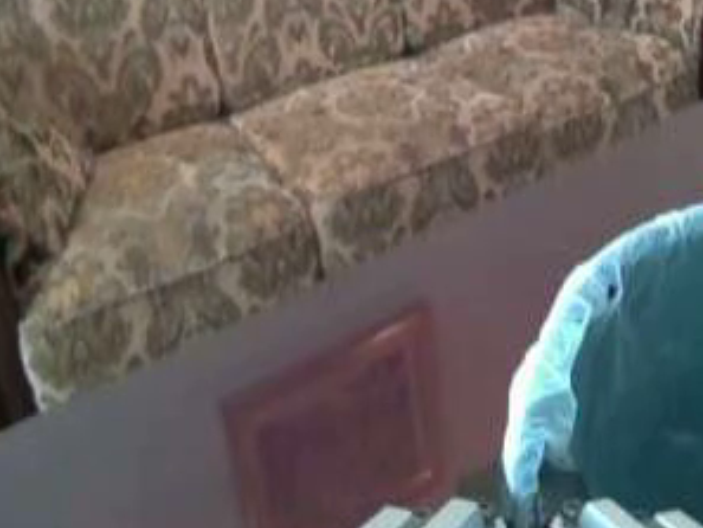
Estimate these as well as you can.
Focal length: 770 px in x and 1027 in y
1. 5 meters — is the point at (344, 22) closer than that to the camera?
yes
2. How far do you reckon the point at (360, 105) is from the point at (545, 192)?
0.75 meters
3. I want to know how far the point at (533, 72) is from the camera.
1.89 meters
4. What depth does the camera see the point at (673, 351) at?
0.31 meters
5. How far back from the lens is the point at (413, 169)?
1.62 meters
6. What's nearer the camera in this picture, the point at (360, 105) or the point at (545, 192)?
the point at (545, 192)
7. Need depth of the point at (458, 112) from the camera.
1.75 meters
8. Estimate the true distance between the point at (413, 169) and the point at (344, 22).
0.62 meters
